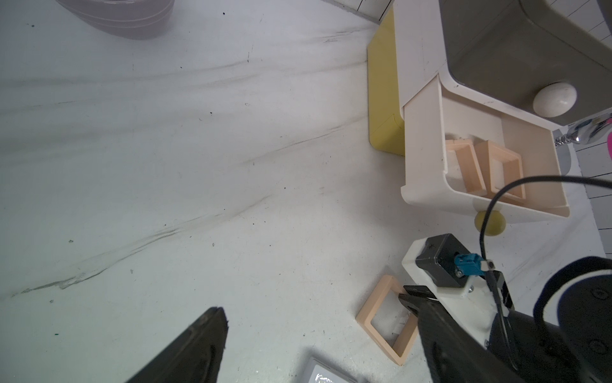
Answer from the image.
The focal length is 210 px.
Is point (x=313, y=79) nearer the camera than point (x=66, y=272), or is it the reverse?
Point (x=66, y=272) is closer to the camera.
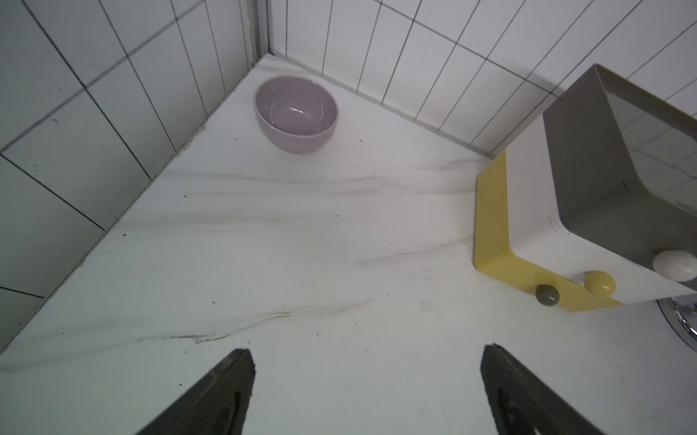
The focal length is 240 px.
Is point (x=321, y=120) nearer the camera than point (x=461, y=376), or is it the reverse?
Point (x=461, y=376) is closer to the camera.
